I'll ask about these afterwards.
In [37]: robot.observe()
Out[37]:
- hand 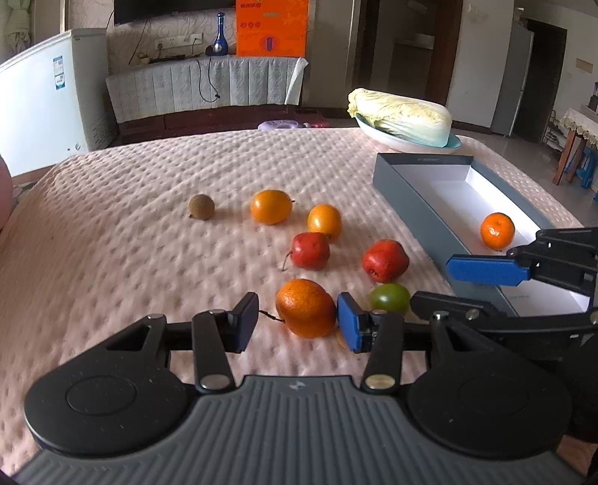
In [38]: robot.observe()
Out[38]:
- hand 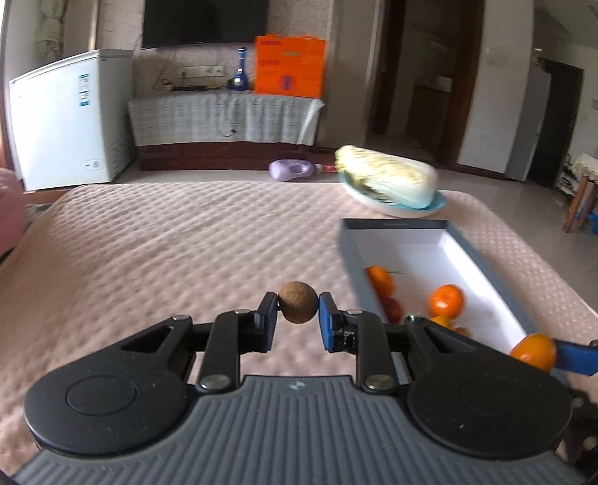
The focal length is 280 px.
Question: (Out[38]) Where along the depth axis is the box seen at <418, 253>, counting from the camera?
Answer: 36.7 cm

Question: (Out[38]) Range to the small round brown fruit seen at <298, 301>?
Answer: 14.1 cm

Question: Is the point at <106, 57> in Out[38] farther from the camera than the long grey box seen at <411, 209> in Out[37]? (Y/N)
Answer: Y

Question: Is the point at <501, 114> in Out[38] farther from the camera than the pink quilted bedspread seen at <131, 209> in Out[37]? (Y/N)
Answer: Y

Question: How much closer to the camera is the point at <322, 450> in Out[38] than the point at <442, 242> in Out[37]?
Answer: 17.4 cm

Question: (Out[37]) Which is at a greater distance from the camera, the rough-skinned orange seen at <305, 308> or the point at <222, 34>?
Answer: the point at <222, 34>

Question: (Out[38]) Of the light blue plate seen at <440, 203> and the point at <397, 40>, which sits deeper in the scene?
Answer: the point at <397, 40>

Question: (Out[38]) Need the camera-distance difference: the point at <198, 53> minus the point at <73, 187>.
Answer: 23.7 cm

